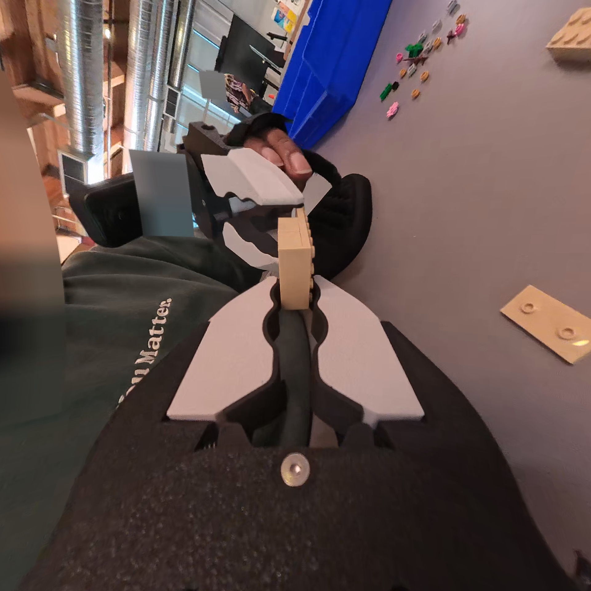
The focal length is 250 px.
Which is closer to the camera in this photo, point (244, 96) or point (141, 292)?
point (141, 292)

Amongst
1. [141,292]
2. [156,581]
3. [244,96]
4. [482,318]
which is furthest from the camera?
[244,96]

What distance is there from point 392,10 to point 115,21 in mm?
5689

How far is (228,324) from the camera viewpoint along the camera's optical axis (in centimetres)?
9.3

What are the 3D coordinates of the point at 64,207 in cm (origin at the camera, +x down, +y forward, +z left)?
(-139.3, 391.6, 365.4)

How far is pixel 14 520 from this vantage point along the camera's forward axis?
0.501 feet

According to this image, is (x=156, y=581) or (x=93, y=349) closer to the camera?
(x=156, y=581)

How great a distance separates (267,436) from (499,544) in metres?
0.189

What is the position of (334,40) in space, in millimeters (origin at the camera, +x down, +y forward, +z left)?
(-370, 360, -57)

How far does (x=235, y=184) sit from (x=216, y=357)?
0.114 meters

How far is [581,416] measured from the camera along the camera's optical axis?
3.47 inches

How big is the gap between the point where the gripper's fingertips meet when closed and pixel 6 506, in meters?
0.229

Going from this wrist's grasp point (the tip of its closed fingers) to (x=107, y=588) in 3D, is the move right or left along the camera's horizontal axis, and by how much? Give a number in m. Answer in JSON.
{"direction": "left", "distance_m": 0.028}

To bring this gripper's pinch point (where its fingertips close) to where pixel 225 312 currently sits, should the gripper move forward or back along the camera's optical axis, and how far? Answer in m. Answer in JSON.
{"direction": "back", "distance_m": 0.045}

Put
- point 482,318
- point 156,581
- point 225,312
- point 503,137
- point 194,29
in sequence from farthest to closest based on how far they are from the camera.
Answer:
point 194,29 → point 503,137 → point 482,318 → point 225,312 → point 156,581

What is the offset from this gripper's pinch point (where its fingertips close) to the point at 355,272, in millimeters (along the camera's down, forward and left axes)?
(-13, 97, -58)

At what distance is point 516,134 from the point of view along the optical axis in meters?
0.144

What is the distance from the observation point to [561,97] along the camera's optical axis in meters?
0.128

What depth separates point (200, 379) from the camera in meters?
0.072

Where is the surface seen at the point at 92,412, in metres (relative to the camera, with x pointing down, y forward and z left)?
(0.093, 0.198, 0.162)

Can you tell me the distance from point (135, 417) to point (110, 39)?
600.2 centimetres

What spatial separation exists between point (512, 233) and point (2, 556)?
337 millimetres

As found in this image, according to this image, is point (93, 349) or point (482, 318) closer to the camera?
point (482, 318)

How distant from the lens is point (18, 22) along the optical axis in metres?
2.643

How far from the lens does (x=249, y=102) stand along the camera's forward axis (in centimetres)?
428.6

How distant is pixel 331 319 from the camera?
96 mm
